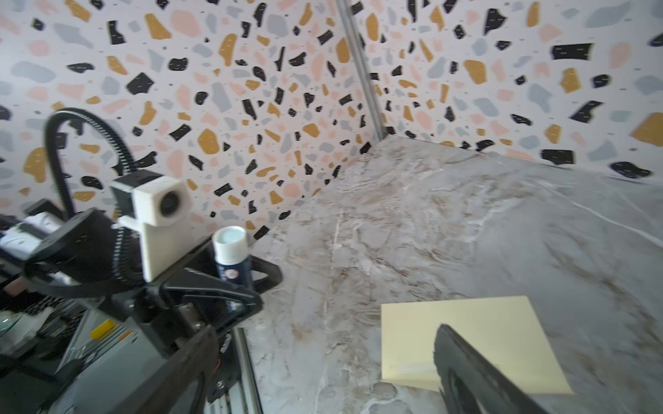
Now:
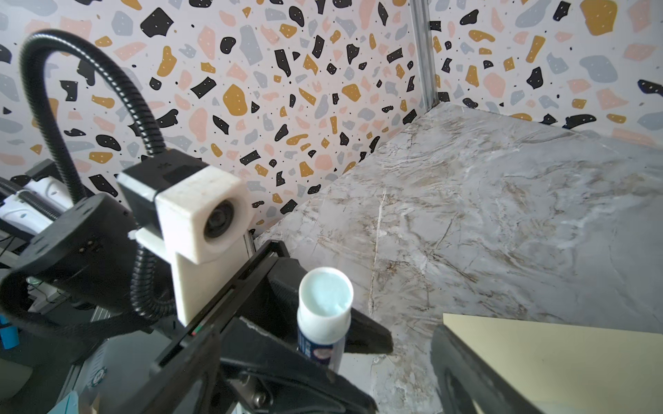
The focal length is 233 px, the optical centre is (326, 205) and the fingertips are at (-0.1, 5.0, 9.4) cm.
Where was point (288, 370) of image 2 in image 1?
[211, 288]
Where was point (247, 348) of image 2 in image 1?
[187, 281]
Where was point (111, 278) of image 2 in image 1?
[95, 261]
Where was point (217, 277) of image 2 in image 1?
[174, 251]
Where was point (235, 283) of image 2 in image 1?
[186, 255]
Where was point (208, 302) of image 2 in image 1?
[167, 267]
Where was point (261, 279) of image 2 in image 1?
[203, 250]
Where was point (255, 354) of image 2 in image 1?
[191, 283]
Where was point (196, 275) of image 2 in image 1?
[157, 241]
